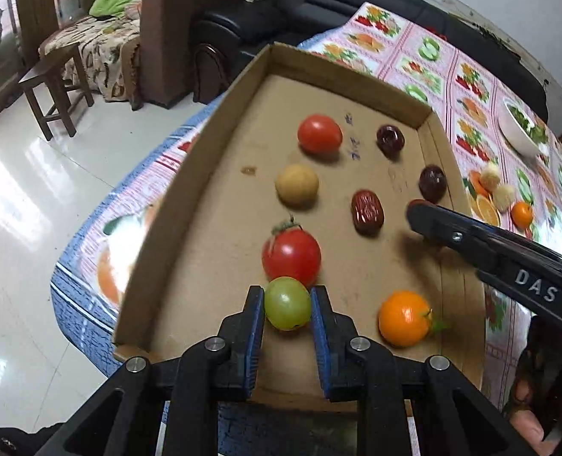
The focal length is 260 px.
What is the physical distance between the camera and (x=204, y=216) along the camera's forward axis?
16.6 centimetres

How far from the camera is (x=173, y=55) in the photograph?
1035 mm

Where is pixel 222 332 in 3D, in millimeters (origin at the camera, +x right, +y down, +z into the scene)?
(-22, 39, 90)

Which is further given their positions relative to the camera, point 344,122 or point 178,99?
point 178,99

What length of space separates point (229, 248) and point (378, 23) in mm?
566

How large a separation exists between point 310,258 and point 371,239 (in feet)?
0.230

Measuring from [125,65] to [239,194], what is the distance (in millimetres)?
1457

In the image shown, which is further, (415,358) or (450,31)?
(450,31)

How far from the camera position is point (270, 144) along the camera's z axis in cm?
20.7

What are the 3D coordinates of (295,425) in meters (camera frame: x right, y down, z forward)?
(0.008, 0.113, 0.119)

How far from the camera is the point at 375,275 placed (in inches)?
6.65

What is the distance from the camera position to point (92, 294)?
0.432 ft

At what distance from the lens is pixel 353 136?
0.235m

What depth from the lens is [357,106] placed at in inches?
10.45

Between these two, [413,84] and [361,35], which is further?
[361,35]

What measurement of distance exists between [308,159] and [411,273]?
0.395 ft

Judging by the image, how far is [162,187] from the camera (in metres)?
0.175

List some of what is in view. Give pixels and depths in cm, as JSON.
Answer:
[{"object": "shallow cardboard tray", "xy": [196, 185], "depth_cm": 16.2}]
